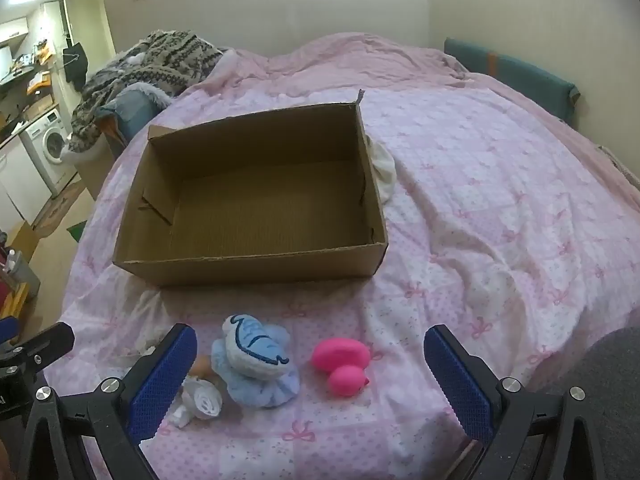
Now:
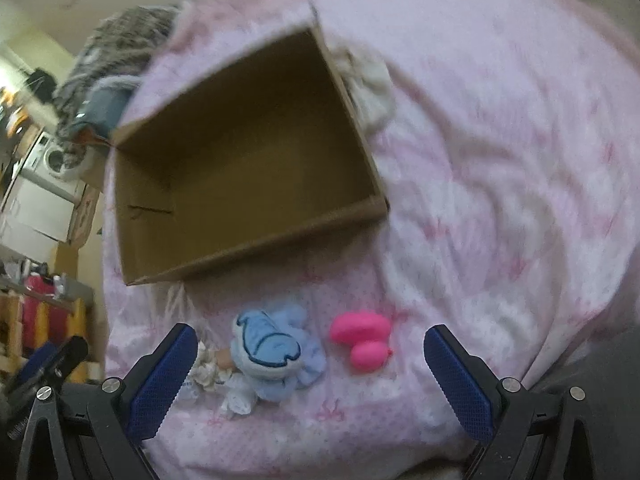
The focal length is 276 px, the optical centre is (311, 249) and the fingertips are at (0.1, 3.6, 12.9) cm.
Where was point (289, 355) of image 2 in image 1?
[280, 357]
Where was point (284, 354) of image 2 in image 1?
[276, 354]
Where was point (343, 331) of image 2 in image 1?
[327, 352]
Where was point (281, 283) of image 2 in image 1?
[265, 311]
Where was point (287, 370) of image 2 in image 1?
[276, 371]
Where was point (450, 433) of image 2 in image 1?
[415, 470]
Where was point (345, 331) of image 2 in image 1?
[329, 352]
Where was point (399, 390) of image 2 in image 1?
[373, 417]
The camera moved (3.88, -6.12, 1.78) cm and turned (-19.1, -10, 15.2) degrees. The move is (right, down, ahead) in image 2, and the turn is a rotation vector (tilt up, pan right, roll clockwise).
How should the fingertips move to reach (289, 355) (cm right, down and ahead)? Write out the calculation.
In image 1: (280, 357)
Lens distortion: small
Without the rotation = (280, 357) rotated by (19.1, 10, -15.2) degrees = (344, 259)
Disparity in y = 259 - 355 = -96 px
Pixels from centre = 259 - 249 = 10 px
Depth = (focal length × move down - pixels from centre × move ahead) / disparity = (276 × (-6.12) - 10 × 1.78) / (-96) = (-1689.12 - 17.8) / (-96) = -1706.92 / (-96) = 17.8 cm
Right of the camera ≈ -1.5 cm
Down from the camera ≈ 7.2 cm
From the fingertips = (right, down, depth) - fingertips = (-1.5, 7.2, 17.8) - (0.1, 3.6, 12.9) = (-1.6, 3.6, 4.9) cm
Would the fingertips close on that exact spot? no
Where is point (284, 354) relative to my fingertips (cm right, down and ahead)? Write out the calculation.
In image 1: (276, 354)
Lens distortion: small
Without the rotation = (276, 354) rotated by (19.1, 10, -15.2) degrees = (340, 257)
Disparity in y = 257 - 354 = -97 px
Pixels from centre = 257 - 249 = 8 px
Depth = (focal length × move down - pixels from centre × move ahead) / disparity = (276 × (-6.12) - 8 × 1.78) / (-97) = (-1689.12 - 14.24) / (-97) = -1703.36 / (-97) = 17.6 cm
Right of the camera ≈ -1.8 cm
Down from the camera ≈ 7.1 cm
From the fingertips = (right, down, depth) - fingertips = (-1.8, 7.1, 17.6) - (0.1, 3.6, 12.9) = (-1.9, 3.5, 4.7) cm
Would the fingertips close on that exact spot? no
